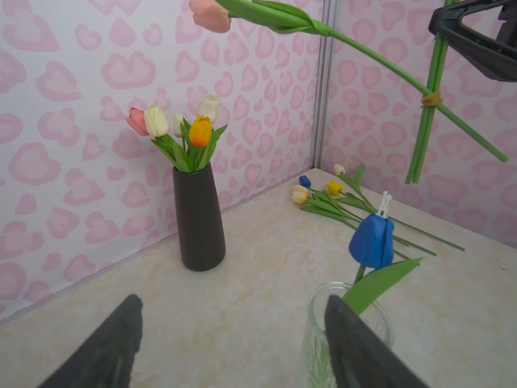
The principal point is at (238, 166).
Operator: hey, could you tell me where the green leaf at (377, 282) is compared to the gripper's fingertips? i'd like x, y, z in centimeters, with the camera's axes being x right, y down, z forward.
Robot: (11.9, 3.5, 10.3)
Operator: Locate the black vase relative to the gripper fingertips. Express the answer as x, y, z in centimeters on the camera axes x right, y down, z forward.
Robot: (-5.7, 4.5, 36.9)
